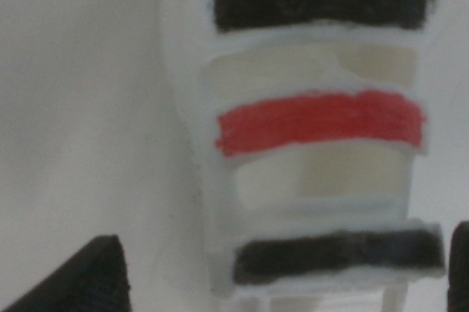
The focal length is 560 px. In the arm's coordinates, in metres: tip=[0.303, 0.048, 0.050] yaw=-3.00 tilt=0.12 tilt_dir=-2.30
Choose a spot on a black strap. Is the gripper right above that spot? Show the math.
Black strap: pixel (319, 4)
Where the gripper would land: (298, 269)
Gap right in the image ≈ 0.006 m
Gap up in the image ≈ 0.055 m
Image right, in the arm's axes = (cos(yaw), sin(yaw)) = (cos(-3.00), sin(-3.00)) = (-0.990, -0.141)
Image up, in the arm's axes = (-sin(yaw), cos(yaw)) = (0.141, -0.990)
Move = gap right × image right + gap up × image up = 0.006 × (-0.990, -0.141) + 0.055 × (0.141, -0.990) = (0.002, -0.055) m
Target = tip + move = (0.303, 0.048) + (0.002, -0.055) = (0.305, -0.007) m
Length of the move = √(0.002² + (-0.055)²) = 0.055 m
Lined up (within 0.02 m)? 0.055 ≥ 0.02, so no
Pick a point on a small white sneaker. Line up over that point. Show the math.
Small white sneaker: pixel (306, 95)
Where the gripper would land: (298, 269)
Gap right in the image ≈ 0.003 m
Gap up in the image ≈ 0.039 m
Image right, in the arm's axes = (cos(yaw), sin(yaw)) = (cos(-3.00), sin(-3.00)) = (-0.990, -0.141)
Image up, in the arm's axes = (-sin(yaw), cos(yaw)) = (0.141, -0.990)
Move = gap right × image right + gap up × image up = 0.003 × (-0.990, -0.141) + 0.039 × (0.141, -0.990) = (0.003, -0.039) m
Target = tip + move = (0.303, 0.048) + (0.003, -0.039) = (0.306, 0.009) m
Length of the move = √(0.003² + (-0.039)²) = 0.039 m
Lined up to begin with (within 0.02 m)? 0.039 ≥ 0.02, so no
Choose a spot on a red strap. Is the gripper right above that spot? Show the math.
Red strap: pixel (319, 122)
Where the gripper would land: (298, 269)
Gap right in the image ≈ 0.004 m
Gap up in the image ≈ 0.034 m
Image right, in the arm's axes = (cos(yaw), sin(yaw)) = (cos(-3.00), sin(-3.00)) = (-0.990, -0.141)
Image up, in the arm's axes = (-sin(yaw), cos(yaw)) = (0.141, -0.990)
Move = gap right × image right + gap up × image up = 0.004 × (-0.990, -0.141) + 0.034 × (0.141, -0.990) = (0.001, -0.034) m
Target = tip + move = (0.303, 0.048) + (0.001, -0.034) = (0.304, 0.014) m
Length of the move = √(0.001² + (-0.034)²) = 0.034 m
Lined up (within 0.02 m)? 0.034 ≥ 0.02, so no
